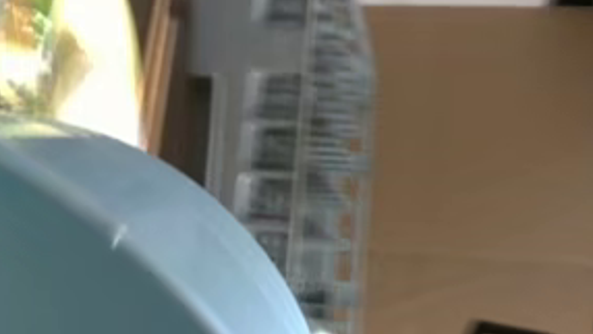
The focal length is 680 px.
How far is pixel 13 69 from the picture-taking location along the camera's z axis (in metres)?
0.304

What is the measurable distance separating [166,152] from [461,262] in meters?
0.697

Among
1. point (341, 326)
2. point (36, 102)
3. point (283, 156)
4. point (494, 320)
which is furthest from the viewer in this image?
point (494, 320)

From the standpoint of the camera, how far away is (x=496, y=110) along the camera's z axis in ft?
3.609

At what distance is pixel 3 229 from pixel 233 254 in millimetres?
47

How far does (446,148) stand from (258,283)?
3.409 ft

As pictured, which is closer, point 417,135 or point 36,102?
point 36,102

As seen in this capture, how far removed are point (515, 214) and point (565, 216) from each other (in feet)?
0.255

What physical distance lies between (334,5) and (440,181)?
0.456 metres

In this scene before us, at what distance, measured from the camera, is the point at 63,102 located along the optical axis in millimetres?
348

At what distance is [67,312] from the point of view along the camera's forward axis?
12.4 centimetres

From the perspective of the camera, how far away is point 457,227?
107.8 centimetres

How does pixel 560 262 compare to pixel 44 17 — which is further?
pixel 560 262

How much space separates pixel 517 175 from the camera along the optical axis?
3.533ft

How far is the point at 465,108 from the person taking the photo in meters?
1.108

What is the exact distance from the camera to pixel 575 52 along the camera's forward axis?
109.5 cm

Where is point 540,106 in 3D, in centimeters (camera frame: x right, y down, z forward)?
(39.4, -9.5, 109.1)

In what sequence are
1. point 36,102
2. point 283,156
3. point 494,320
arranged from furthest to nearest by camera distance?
point 494,320 → point 283,156 → point 36,102

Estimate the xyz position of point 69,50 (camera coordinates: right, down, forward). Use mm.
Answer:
(-115, -58, 357)

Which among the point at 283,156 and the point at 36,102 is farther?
the point at 283,156

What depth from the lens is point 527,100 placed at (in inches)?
43.12

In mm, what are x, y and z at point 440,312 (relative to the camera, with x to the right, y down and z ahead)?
(233, 234, 1060)

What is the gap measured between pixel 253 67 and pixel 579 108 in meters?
0.739
